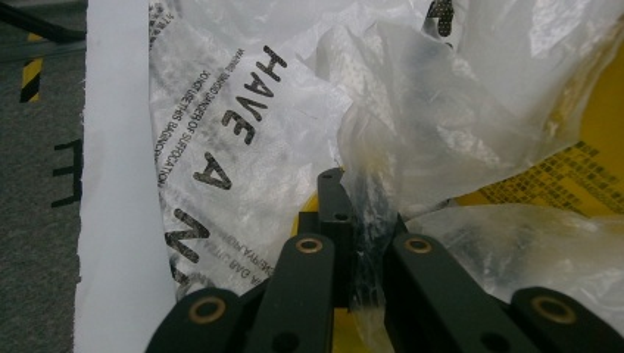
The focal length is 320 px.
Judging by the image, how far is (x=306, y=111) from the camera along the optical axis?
0.16 m

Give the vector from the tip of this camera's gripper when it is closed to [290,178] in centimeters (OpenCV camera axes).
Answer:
(-1.9, -0.6, 3.2)

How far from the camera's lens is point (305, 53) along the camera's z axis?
179 millimetres

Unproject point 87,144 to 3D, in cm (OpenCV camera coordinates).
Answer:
(-10.9, -1.5, 15.3)

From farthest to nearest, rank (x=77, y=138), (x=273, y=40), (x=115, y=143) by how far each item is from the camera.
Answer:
(x=77, y=138) → (x=273, y=40) → (x=115, y=143)

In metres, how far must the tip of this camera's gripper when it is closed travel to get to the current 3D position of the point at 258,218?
0.04

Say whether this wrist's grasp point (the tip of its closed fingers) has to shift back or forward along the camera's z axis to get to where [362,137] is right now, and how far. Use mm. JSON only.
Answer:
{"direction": "back", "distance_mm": 19}

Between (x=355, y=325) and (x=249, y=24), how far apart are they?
16.9cm

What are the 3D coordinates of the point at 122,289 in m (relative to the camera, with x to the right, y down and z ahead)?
(-0.075, 0.044, 0.125)

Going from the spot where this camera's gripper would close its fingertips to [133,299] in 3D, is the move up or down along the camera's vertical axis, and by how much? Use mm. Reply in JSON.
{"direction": "down", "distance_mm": 41}

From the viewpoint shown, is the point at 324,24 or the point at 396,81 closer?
the point at 396,81

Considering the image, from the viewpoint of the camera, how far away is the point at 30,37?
1.08 meters

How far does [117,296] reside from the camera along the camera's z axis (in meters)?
0.12

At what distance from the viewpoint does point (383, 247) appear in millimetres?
82

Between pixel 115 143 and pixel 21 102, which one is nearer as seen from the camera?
pixel 115 143

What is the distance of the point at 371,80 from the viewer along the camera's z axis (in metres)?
0.10

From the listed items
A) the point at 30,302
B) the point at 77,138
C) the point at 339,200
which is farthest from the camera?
the point at 77,138

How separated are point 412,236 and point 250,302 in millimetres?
41

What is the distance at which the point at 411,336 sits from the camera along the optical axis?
6.8 centimetres

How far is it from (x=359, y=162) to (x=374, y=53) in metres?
0.04

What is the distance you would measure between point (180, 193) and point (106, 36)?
125 millimetres

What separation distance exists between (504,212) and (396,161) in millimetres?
50

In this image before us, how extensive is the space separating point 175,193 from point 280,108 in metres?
0.06

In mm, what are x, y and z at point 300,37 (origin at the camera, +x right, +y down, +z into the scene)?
(-7, -81, 186)

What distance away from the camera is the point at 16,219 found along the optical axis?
2.581 ft

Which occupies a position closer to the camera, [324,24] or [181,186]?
[181,186]

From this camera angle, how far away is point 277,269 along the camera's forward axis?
6.5cm
